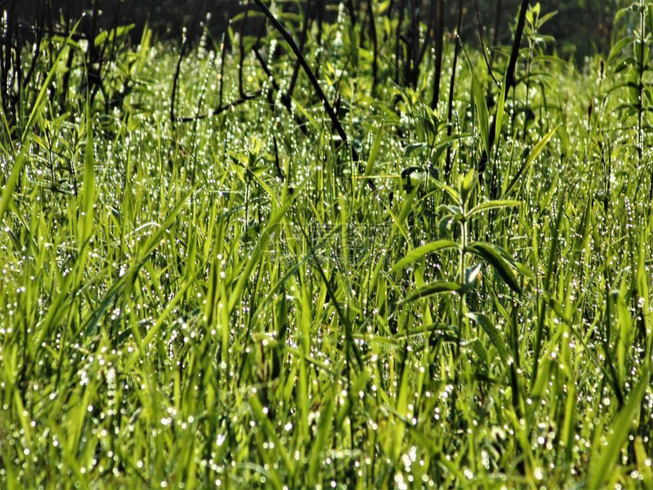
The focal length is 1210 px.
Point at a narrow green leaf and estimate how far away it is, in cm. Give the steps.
Pixel: (481, 112)
Endpoints: (472, 73), (489, 153)
Apparent span = √((489 − 472)² + (153 − 73)²) = 82 px
Real span ≈ 8.3 cm
Depth = focal length × real span ÷ apparent span = 1210 × 8.3 ÷ 82 = 122.5 cm
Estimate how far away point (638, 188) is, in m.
1.444
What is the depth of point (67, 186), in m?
1.315
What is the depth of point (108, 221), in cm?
123.7
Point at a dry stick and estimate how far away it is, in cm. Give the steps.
Pixel: (279, 90)
Endpoints: (253, 47), (304, 134)
Apparent span = √((304 − 253)² + (134 − 47)²) = 101 px
Real span ≈ 13.0 cm
Depth = focal length × real span ÷ apparent span = 1210 × 13.0 ÷ 101 = 155.7 cm
